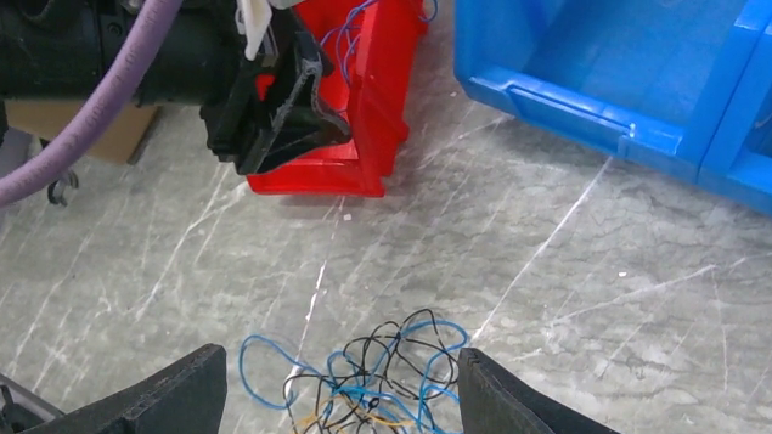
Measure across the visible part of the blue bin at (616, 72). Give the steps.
Actual size ≈ 15.1 cm
Edge pixels: (466, 91), (733, 91)
Size in pixels = 733 − 466 = 267 px
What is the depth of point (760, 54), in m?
0.21
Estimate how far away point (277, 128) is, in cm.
27.4
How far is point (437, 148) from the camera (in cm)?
39.2
